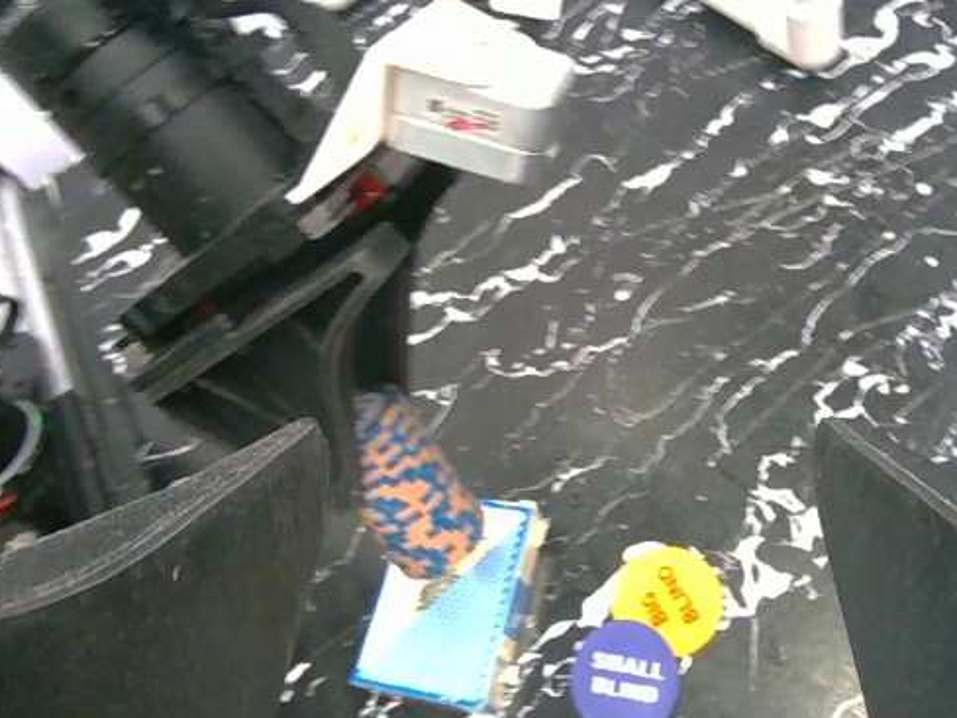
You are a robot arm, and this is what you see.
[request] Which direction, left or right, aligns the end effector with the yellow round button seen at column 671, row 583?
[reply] right
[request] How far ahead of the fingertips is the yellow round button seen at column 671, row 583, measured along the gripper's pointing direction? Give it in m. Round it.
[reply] 0.07
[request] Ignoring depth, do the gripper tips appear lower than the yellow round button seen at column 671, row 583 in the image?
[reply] no
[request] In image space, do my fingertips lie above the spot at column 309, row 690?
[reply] yes
